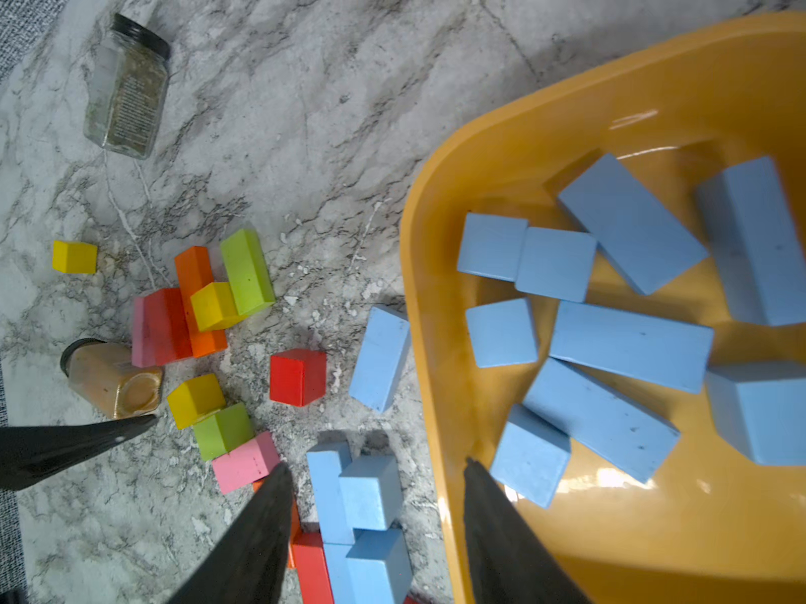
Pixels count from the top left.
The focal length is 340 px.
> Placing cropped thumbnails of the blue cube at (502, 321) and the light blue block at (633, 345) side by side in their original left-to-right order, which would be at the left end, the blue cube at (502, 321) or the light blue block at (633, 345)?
the blue cube
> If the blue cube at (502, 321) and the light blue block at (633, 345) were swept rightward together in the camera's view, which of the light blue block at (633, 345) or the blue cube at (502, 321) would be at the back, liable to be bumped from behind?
the blue cube
